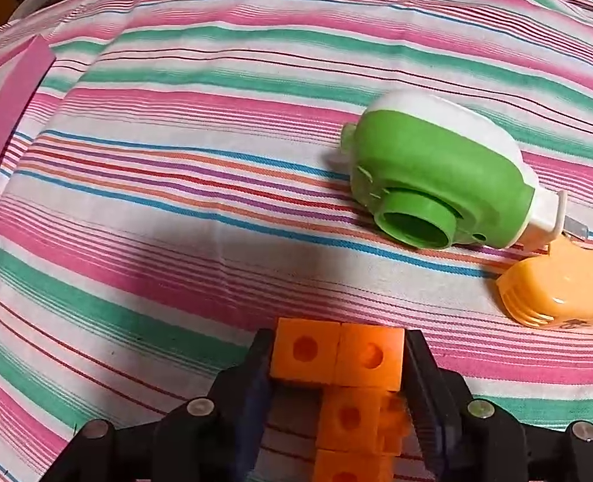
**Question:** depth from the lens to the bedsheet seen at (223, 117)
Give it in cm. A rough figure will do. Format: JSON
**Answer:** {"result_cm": 17}

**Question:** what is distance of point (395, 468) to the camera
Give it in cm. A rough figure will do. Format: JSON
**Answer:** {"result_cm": 10}

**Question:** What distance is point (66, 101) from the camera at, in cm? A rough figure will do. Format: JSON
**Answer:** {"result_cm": 20}

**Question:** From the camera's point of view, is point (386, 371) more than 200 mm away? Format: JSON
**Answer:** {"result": false}

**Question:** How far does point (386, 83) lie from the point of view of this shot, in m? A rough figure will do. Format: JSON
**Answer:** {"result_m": 0.17}

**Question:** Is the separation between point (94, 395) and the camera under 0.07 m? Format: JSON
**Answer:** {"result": false}

